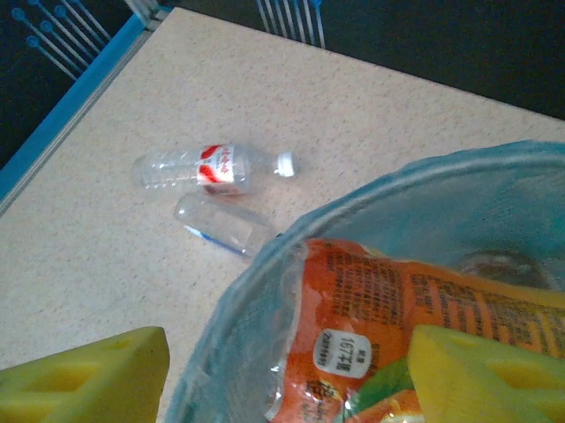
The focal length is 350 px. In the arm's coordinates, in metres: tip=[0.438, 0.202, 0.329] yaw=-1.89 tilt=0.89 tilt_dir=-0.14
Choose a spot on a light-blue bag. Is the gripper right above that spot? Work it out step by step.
Light-blue bag: pixel (448, 207)
Spot straight below the gripper: (306, 347)
Offset right in the picture ≈ 0.060 m
Offset up in the picture ≈ 0.058 m
Picture right, in the arm's axes = (cos(yaw), sin(yaw)) = (cos(-1.89), sin(-1.89)) = (-0.314, -0.949)
Picture up, in the arm's axes = (-sin(yaw), cos(yaw)) = (0.949, -0.314)
Move = offset right * picture right + offset up * picture up = 0.060 * (-0.314, -0.949) + 0.058 * (0.949, -0.314) = (0.036, -0.075) m
New position = tip + move = (0.438, 0.202) + (0.036, -0.075) = (0.474, 0.127) m
Length of the move = sqrt(0.036^2 + (-0.075)^2) = 0.083 m
Lined up (within 0.02 m)? 0.083 >= 0.02, so no
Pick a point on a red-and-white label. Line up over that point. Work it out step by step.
Red-and-white label: pixel (216, 178)
Spot straight below the gripper: (306, 347)
Offset right in the picture ≈ -0.149 m
Offset up in the picture ≈ 0.212 m
Picture right, in the arm's axes = (cos(yaw), sin(yaw)) = (cos(-1.89), sin(-1.89)) = (-0.314, -0.949)
Picture up, in the arm's axes = (-sin(yaw), cos(yaw)) = (0.949, -0.314)
Move = offset right * picture right + offset up * picture up = -0.149 * (-0.314, -0.949) + 0.212 * (0.949, -0.314) = (0.248, 0.075) m
New position = tip + move = (0.438, 0.202) + (0.248, 0.075) = (0.686, 0.277) m
Length of the move = sqrt(0.248^2 + 0.075^2) = 0.259 m
Lined up to begin with (within 0.02 m)? 0.259 >= 0.02, so no
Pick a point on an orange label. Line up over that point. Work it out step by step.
Orange label: pixel (364, 303)
Spot straight below the gripper: (306, 347)
Offset right in the picture ≈ 0.021 m
Offset up in the picture ≈ 0.014 m
Picture right, in the arm's axes = (cos(yaw), sin(yaw)) = (cos(-1.89), sin(-1.89)) = (-0.314, -0.949)
Picture up, in the arm's axes = (-sin(yaw), cos(yaw)) = (0.949, -0.314)
Move = offset right * picture right + offset up * picture up = 0.021 * (-0.314, -0.949) + 0.014 * (0.949, -0.314) = (0.007, -0.024) m
New position = tip + move = (0.438, 0.202) + (0.007, -0.024) = (0.445, 0.178) m
Length of the move = sqrt(0.007^2 + (-0.024)^2) = 0.025 m
Lined up to begin with (within 0.02 m)? 0.025 >= 0.02, so no
